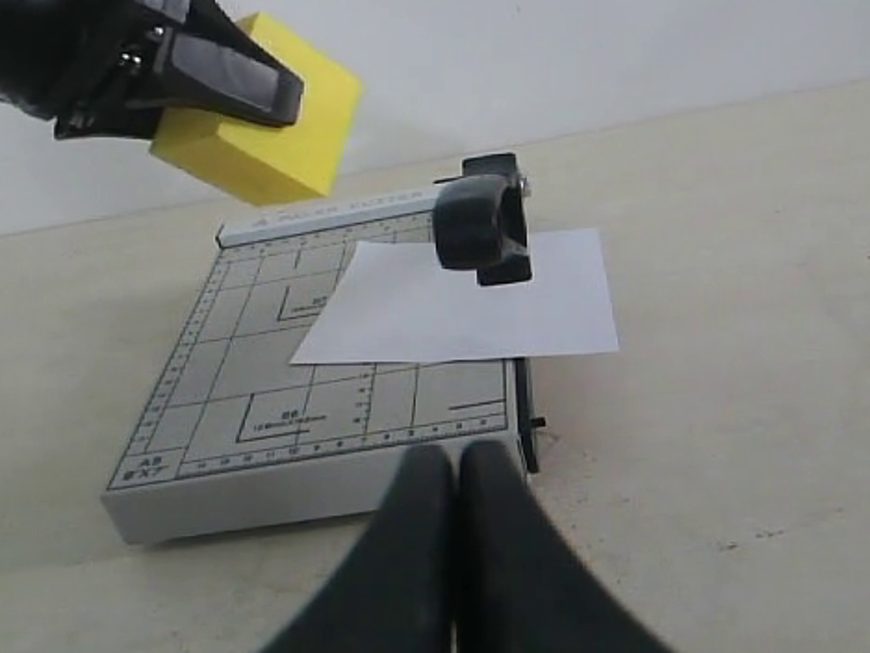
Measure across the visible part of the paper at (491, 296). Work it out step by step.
True size ≈ 14.5 cm
Endpoints: (325, 307), (607, 290)
Apparent size = sqrt((607 - 325)^2 + (307 - 290)^2) = 283 px
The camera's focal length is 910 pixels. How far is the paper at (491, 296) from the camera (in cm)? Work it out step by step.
Distance = focal length * true size / apparent size = 910 * 14.5 / 283 = 46.6 cm
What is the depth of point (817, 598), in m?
0.316
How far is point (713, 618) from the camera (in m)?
0.318
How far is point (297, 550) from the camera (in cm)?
38.7
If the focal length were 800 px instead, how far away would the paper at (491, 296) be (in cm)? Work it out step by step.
Distance = focal length * true size / apparent size = 800 * 14.5 / 283 = 41.0 cm
